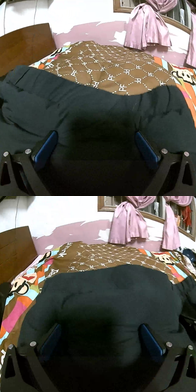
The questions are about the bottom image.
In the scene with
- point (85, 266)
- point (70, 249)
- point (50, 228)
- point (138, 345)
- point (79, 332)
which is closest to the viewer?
point (138, 345)

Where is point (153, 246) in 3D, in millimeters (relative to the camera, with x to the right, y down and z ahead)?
(760, -673, 980)

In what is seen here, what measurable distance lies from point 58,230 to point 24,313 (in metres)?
1.02

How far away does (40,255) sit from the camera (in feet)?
3.12

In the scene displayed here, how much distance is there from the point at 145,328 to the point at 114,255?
2.321ft

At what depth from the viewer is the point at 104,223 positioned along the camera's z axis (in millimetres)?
834

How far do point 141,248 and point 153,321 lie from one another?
1.22m

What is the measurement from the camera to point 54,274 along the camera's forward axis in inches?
19.46

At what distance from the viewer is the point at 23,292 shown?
0.39 meters

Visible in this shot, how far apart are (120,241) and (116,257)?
49.1 cm

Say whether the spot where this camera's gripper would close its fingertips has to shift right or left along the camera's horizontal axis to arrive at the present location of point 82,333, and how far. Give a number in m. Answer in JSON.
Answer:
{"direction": "left", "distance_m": 0.024}

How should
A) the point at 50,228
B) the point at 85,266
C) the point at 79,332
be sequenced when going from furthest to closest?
the point at 50,228, the point at 85,266, the point at 79,332

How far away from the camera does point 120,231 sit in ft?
2.76

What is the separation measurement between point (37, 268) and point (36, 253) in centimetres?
56.3

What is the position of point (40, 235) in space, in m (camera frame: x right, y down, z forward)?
(-0.727, -0.743, 0.832)

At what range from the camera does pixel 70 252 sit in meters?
0.68

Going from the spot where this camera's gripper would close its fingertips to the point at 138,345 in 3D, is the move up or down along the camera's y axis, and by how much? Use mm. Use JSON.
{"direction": "down", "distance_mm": 22}

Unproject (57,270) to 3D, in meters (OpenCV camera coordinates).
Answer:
(-0.256, -0.145, 0.526)

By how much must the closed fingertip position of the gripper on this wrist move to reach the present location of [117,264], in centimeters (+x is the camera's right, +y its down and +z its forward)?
(10.4, -20.5, 36.4)

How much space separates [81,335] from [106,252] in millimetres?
802

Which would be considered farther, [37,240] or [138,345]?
[37,240]

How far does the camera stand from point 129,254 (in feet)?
2.13

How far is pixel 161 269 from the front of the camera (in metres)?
0.45

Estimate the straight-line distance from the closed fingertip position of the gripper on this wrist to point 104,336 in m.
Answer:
0.03

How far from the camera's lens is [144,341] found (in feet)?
0.29

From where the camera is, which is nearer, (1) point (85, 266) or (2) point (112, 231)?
(1) point (85, 266)

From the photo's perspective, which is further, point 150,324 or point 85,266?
point 85,266
